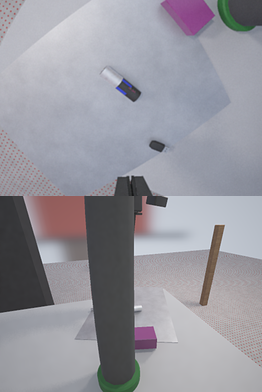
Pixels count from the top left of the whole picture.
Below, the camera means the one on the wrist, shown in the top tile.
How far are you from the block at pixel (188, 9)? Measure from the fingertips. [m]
The gap is 0.261 m.
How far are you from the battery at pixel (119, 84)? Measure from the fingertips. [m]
The gap is 0.216 m.
